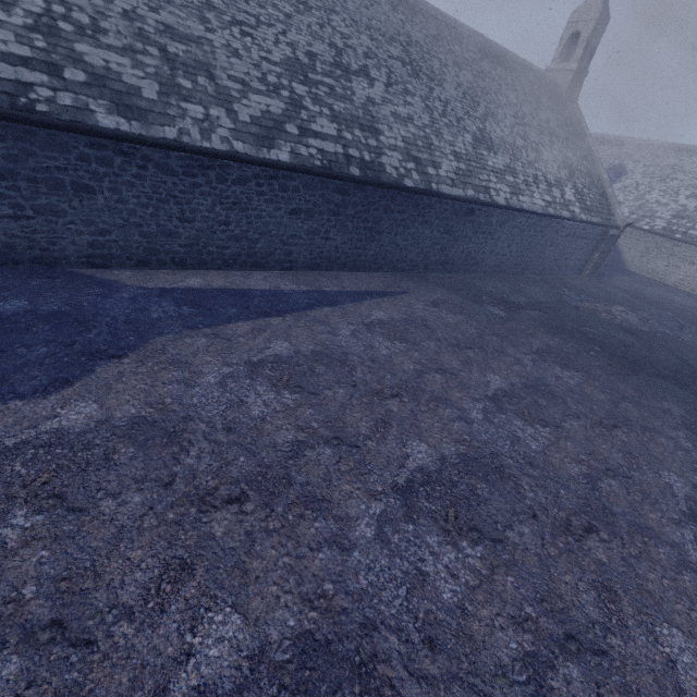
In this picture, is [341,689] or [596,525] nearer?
[341,689]

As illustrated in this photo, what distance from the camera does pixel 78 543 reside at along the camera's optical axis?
329 cm

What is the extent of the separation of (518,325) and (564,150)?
13095 mm

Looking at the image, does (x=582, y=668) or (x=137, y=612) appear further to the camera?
(x=582, y=668)

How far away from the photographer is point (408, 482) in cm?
476

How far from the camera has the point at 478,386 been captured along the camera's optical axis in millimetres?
7305

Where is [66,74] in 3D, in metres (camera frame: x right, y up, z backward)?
(-5.30, 5.16, -6.57)

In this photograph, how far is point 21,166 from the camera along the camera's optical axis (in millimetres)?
6492

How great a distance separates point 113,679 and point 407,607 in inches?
98.2

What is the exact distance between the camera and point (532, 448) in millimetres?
5961

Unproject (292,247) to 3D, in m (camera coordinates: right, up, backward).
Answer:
(-1.64, 2.94, -10.18)

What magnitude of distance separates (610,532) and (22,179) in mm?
11476

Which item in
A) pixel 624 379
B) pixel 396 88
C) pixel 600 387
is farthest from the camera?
pixel 396 88

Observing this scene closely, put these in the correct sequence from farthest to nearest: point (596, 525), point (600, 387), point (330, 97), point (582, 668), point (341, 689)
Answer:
1. point (330, 97)
2. point (600, 387)
3. point (596, 525)
4. point (582, 668)
5. point (341, 689)

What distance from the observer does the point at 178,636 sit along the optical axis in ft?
9.48

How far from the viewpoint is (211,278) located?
891 centimetres

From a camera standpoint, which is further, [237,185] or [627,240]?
[627,240]

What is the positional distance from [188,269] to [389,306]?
5435mm

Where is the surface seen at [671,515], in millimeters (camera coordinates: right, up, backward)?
(4933, -2554, -5324)

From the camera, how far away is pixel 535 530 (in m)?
4.55

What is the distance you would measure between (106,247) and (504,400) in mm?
9281

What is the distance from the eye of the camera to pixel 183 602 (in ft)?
10.1

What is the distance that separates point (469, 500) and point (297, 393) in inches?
119
